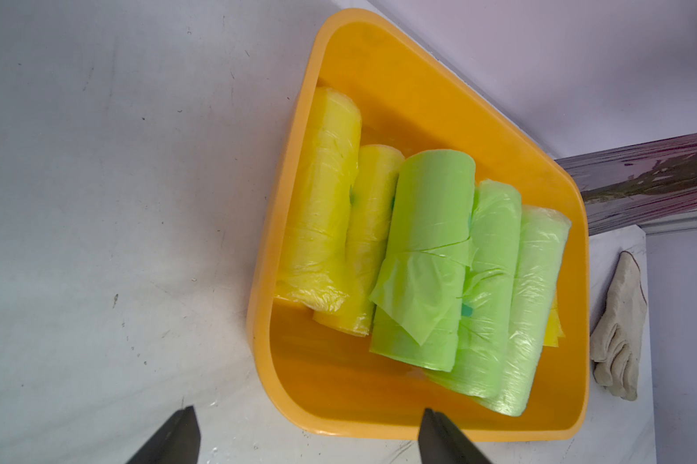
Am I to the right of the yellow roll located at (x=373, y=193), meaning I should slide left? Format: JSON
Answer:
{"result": false}
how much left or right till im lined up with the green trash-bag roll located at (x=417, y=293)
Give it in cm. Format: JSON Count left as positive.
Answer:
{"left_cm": -5.4}
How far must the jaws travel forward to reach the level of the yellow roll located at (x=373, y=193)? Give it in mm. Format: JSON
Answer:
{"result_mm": 147}
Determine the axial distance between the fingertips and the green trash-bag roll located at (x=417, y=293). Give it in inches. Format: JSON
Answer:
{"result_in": 3.1}
